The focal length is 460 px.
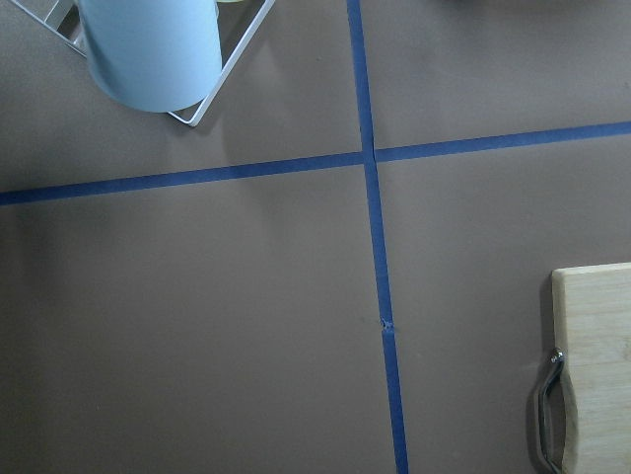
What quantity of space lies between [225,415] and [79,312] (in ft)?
0.460

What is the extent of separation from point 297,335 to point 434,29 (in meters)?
0.258

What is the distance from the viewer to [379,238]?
1.175ft

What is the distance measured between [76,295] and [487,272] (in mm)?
322

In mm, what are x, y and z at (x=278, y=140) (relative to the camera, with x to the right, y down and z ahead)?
(-29, -76, 353)

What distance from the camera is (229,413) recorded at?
0.364 metres

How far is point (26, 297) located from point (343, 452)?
0.279 m

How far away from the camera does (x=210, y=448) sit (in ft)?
1.200

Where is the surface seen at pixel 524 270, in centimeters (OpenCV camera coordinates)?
(16.3, 2.4, 36.0)

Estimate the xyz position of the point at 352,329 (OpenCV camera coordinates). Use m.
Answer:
(0.029, 0.071, 0.362)

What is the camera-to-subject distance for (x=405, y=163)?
1.165 feet

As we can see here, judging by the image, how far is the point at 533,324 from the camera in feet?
1.189

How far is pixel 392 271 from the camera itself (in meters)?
0.360

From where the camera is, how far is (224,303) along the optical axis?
1.180 feet

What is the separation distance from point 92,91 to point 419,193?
263 mm

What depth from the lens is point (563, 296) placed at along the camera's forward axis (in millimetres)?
348

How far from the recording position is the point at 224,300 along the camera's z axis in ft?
1.180

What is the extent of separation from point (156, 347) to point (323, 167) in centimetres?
19.3
